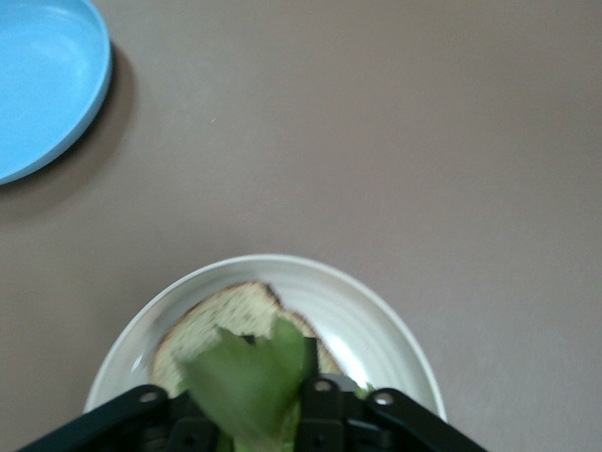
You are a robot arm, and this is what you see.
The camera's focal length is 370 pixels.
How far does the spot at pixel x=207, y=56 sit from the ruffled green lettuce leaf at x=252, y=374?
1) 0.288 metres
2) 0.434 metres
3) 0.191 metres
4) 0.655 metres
1)

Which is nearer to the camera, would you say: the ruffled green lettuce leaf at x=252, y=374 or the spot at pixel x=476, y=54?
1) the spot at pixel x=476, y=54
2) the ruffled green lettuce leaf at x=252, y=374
2)

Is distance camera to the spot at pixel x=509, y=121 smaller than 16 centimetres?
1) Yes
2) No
2)

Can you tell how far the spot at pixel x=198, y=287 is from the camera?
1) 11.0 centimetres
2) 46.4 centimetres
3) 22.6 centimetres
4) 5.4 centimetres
3)

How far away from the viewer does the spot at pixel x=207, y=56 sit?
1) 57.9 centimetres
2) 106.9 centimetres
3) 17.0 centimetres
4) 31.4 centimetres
4)

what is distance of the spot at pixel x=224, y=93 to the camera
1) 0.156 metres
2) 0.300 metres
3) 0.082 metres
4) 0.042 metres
2)

